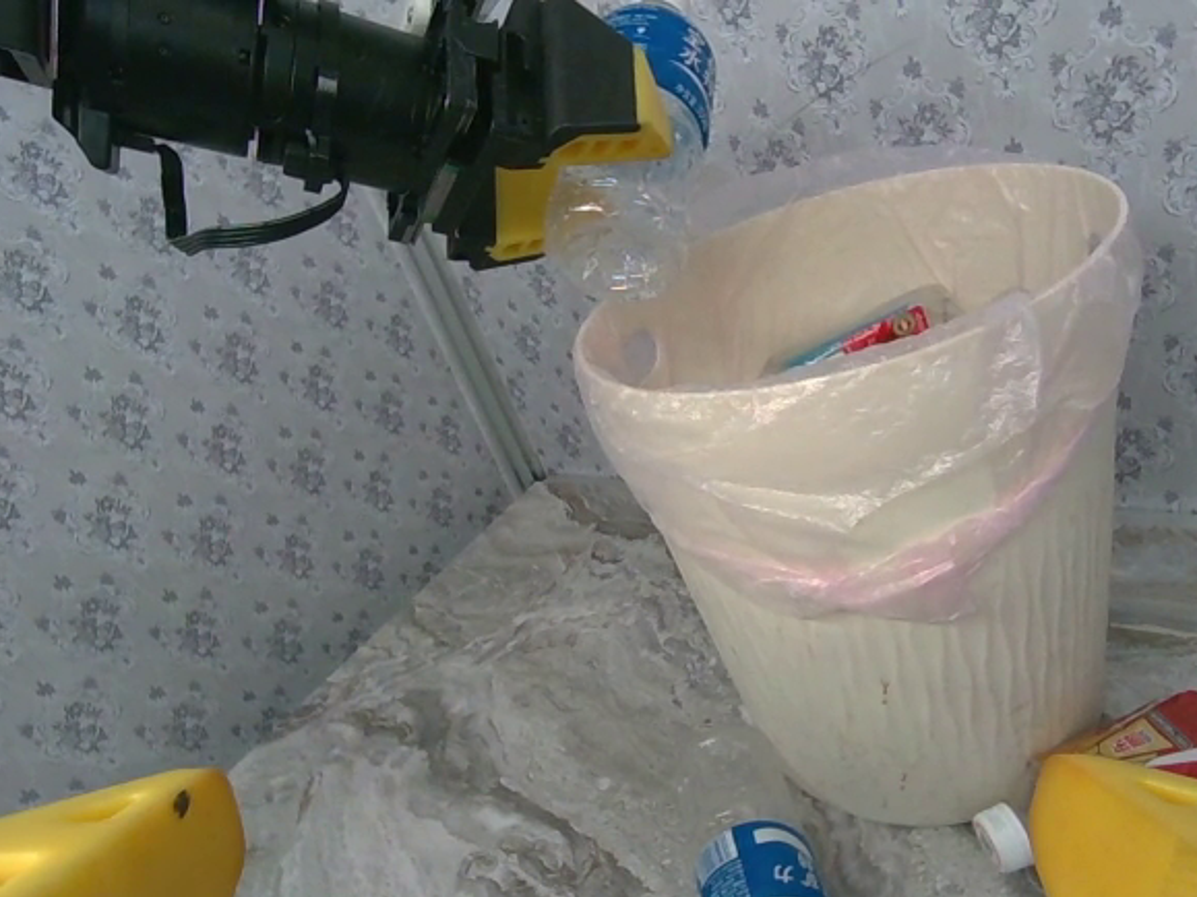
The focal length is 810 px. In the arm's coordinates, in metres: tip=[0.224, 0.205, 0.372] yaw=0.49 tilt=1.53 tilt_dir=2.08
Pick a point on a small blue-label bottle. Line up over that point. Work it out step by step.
Small blue-label bottle: pixel (765, 891)
Spot straight below the gripper: below the image
Offset right in the image: about -0.034 m
Offset up in the image: about 0.188 m
Image right, in the arm's axes = (cos(yaw), sin(yaw)) = (cos(0.49), sin(0.49)) = (0.882, 0.471)
Image up, in the arm's axes = (-sin(yaw), cos(yaw)) = (-0.471, 0.882)
Move = offset right * image right + offset up * image up = -0.034 * (0.882, 0.471) + 0.188 * (-0.471, 0.882) = (-0.119, 0.150) m
Goal = tip + move = (0.224, 0.205) + (-0.119, 0.150) = (0.105, 0.355) m
Distance to move = sqrt((-0.119)^2 + 0.150^2) = 0.191 m
Lined up to begin with (within 0.02 m)? 0.191 >= 0.02, so no
